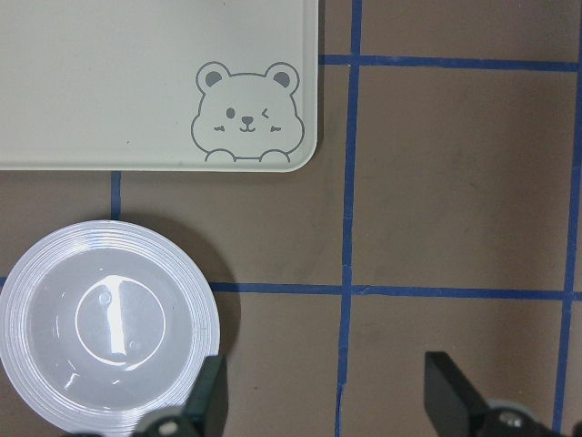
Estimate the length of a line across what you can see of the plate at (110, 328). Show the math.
True size: about 22.2 cm
Opposite edges: (10, 379), (199, 271)
Size in pixels = sqrt((199 - 10)^2 + (379 - 271)^2) = 218 px
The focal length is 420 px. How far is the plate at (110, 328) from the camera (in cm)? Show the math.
Distance from the camera = focal length * true size / size in pixels = 420 * 22.2 / 218 = 42.8 cm
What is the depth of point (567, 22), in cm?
42.6
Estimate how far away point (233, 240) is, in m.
0.445
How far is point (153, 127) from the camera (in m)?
0.432
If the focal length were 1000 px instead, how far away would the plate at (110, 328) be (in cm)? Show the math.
Distance from the camera = focal length * true size / size in pixels = 1000 * 22.2 / 218 = 101.8 cm
